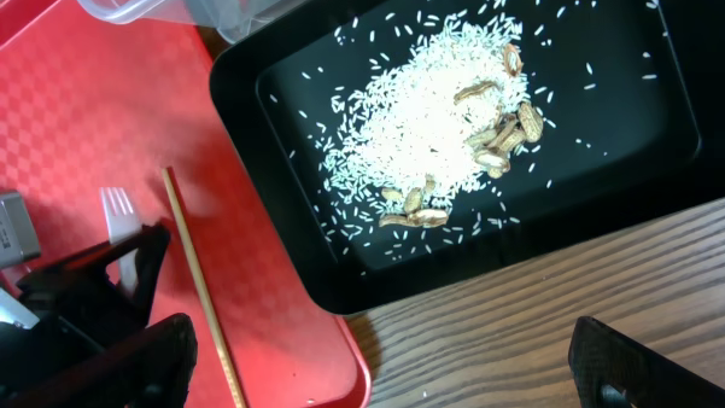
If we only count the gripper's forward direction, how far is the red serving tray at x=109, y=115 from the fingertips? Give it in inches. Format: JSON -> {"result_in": 9}
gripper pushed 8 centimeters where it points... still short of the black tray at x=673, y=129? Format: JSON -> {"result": true}
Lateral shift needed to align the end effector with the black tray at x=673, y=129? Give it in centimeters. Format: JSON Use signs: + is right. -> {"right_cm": 17}
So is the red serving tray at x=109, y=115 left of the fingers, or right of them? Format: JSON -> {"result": "left"}
